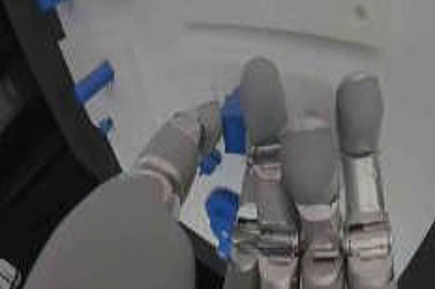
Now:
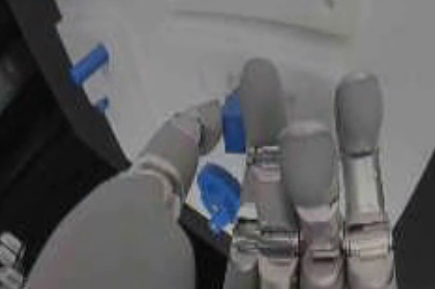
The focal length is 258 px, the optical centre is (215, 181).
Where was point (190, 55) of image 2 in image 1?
[203, 71]
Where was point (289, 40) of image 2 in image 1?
[314, 53]
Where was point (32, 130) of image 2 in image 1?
[31, 152]
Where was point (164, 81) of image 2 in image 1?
[172, 100]
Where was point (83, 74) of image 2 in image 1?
[85, 93]
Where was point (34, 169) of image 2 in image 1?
[32, 192]
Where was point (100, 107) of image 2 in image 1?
[102, 129]
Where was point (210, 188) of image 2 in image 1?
[218, 212]
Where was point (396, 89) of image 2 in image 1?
[425, 103]
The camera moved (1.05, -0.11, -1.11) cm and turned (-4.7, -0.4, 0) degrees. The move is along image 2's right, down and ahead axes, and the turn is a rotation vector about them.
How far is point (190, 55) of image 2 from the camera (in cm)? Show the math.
In image 1: (203, 71)
Lens distortion: too large to triangulate
Estimated depth ≈ 16.4 cm
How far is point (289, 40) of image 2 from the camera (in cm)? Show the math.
In image 1: (314, 53)
Lens distortion: too large to triangulate
Estimated depth ≈ 11.5 cm
